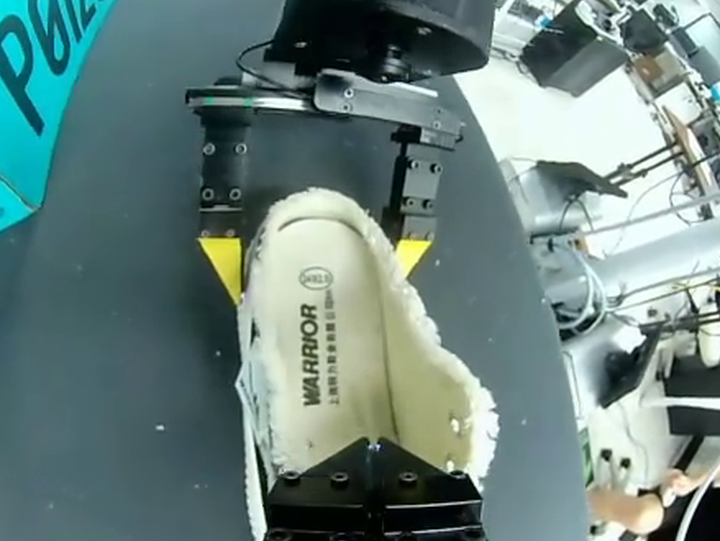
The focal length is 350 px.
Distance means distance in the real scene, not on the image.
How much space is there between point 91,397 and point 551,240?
101.0cm

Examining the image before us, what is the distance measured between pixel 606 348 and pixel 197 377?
3.571ft

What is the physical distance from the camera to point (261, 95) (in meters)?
0.135

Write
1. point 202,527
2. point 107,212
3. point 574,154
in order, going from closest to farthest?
point 202,527 < point 107,212 < point 574,154

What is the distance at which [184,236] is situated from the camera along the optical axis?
7.53 inches

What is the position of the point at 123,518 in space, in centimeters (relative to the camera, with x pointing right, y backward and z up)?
(-14.4, -12.9, -13.8)

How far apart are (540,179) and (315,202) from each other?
948mm

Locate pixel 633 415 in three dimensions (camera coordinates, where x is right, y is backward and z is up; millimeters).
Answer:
(1385, -1225, -673)

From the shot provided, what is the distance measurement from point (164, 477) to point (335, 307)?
5.52 inches

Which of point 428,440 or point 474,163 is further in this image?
point 474,163

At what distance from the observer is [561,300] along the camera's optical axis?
0.935 m

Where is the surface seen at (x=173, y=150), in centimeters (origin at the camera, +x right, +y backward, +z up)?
(-12.7, -20.4, 8.7)

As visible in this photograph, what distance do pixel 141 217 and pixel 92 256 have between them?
41 millimetres

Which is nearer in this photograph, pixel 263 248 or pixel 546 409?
pixel 263 248

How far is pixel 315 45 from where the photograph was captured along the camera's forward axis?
11.2 cm

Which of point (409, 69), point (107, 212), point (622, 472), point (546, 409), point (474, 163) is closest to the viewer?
point (409, 69)

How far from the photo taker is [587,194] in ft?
2.901

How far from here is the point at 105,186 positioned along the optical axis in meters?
0.183

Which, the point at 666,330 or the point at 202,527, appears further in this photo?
the point at 666,330

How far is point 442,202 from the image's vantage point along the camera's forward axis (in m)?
0.256

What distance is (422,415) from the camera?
0.427 ft

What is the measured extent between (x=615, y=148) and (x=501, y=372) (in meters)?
2.603

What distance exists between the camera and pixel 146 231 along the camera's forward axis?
18.4 cm
